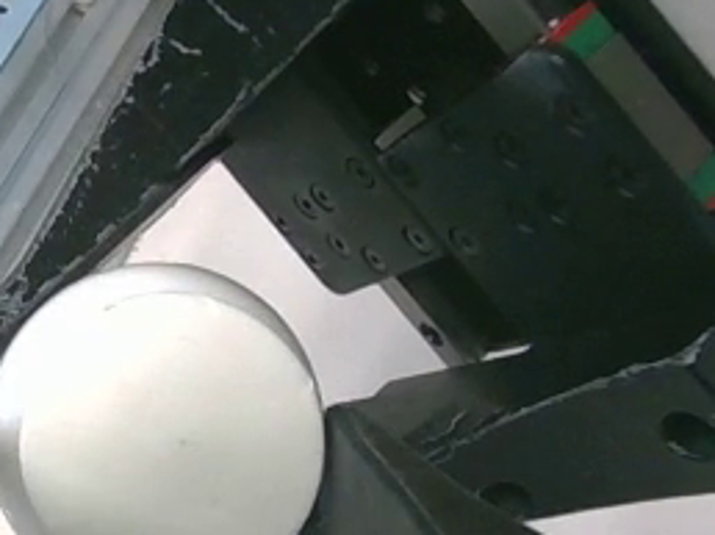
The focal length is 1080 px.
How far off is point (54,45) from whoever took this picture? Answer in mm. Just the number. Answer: 457
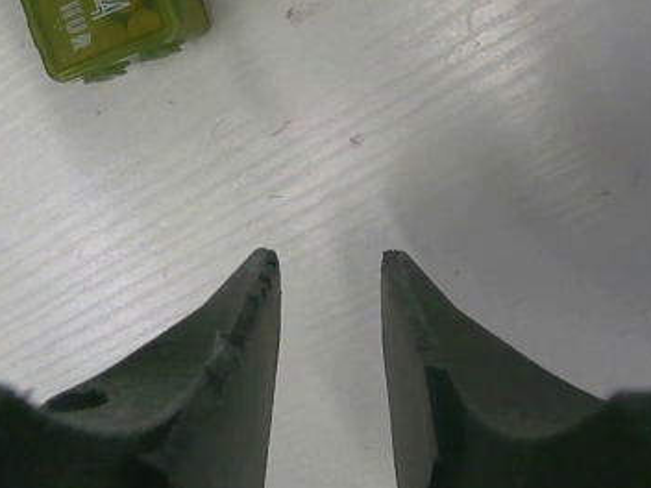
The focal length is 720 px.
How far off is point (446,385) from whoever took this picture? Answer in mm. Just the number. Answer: 81
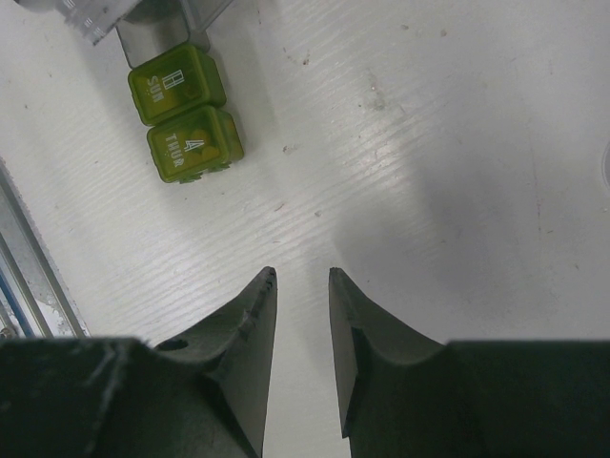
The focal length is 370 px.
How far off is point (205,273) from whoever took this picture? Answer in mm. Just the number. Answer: 217
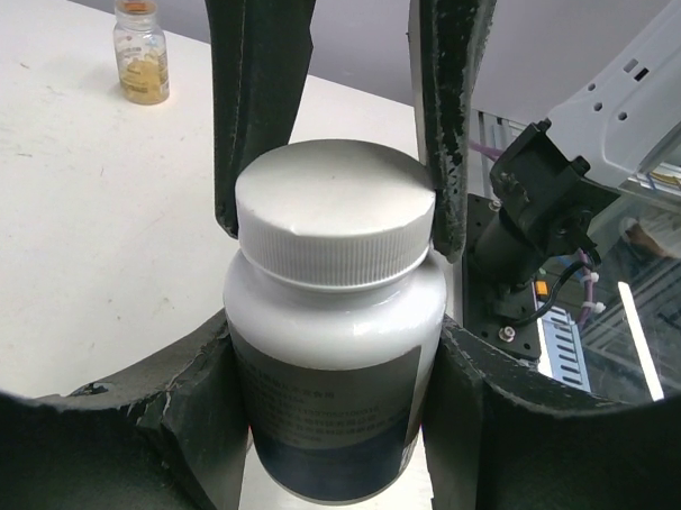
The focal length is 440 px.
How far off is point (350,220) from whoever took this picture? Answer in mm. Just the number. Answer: 75
